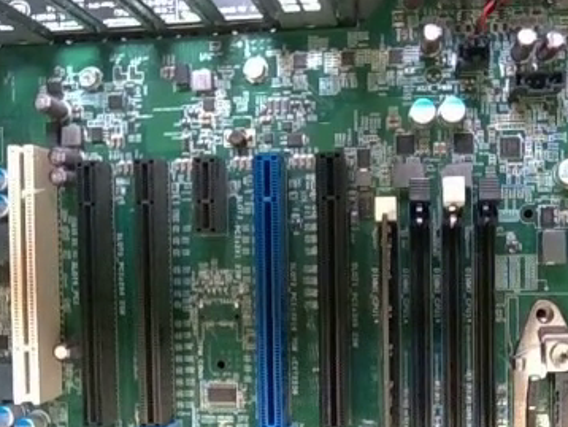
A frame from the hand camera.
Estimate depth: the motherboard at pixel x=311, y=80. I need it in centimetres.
21.2 cm.

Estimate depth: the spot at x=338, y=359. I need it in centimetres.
19.7 cm.

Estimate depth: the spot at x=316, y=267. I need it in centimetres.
20.8 cm.

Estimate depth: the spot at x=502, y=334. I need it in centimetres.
19.5 cm.

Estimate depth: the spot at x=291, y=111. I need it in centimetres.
21.3 cm.

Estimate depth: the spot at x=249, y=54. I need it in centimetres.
21.7 cm.

